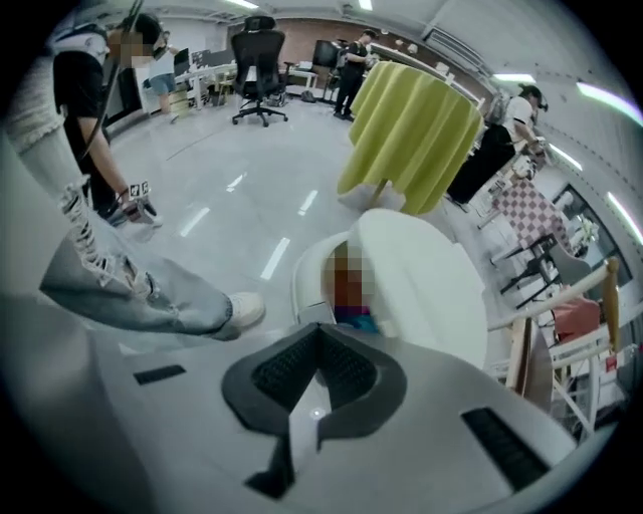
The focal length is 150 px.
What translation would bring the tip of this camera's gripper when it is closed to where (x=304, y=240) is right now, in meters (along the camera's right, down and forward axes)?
(-0.068, -0.101, 0.562)

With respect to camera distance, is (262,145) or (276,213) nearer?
(276,213)

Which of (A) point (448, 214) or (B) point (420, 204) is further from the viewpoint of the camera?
(A) point (448, 214)

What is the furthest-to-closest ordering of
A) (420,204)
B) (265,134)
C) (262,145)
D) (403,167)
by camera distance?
(265,134)
(262,145)
(420,204)
(403,167)

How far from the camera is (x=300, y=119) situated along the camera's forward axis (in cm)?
172.7

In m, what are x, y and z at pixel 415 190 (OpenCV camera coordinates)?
(0.460, -0.300, 0.644)

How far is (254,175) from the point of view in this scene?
0.854 m

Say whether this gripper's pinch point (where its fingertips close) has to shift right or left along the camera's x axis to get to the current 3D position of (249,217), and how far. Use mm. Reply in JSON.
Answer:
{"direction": "left", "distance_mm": 341}

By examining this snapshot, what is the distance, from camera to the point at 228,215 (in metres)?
0.666

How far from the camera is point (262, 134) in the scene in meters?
1.238

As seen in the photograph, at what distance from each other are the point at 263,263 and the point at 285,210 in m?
0.308

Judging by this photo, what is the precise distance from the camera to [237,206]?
27.72 inches

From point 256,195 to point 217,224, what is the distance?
265 mm

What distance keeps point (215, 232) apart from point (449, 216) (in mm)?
1747

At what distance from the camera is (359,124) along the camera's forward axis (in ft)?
1.912

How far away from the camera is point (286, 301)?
1.712 feet

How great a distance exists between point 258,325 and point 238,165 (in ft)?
3.362

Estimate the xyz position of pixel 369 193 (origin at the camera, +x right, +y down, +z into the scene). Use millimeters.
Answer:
(323, -396, 969)

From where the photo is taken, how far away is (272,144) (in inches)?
44.59

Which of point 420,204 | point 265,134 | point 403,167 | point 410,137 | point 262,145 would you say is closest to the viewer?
point 410,137

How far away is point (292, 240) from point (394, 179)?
556 millimetres

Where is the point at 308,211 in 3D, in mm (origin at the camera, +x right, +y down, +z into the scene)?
(-67, -207, 767)

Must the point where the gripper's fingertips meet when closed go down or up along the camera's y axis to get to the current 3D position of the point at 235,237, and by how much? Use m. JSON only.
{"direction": "up", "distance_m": 0.114}

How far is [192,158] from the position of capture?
877 millimetres

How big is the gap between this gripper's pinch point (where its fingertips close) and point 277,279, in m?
0.483

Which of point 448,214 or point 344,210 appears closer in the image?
point 344,210

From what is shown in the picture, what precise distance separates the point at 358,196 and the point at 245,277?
0.792 meters
